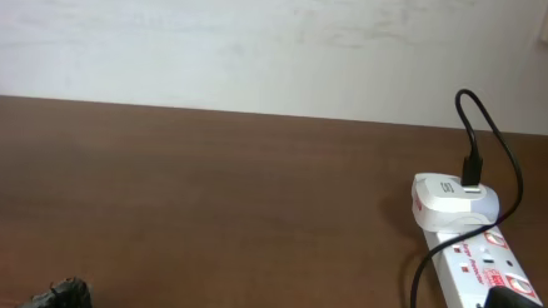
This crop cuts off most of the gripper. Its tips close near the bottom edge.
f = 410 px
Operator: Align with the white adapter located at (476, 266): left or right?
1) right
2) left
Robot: 1)
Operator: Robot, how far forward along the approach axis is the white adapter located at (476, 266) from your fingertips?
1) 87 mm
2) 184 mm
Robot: 2)
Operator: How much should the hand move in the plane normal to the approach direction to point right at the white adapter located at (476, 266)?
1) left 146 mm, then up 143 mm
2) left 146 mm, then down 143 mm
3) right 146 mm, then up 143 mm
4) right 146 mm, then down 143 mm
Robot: 4)
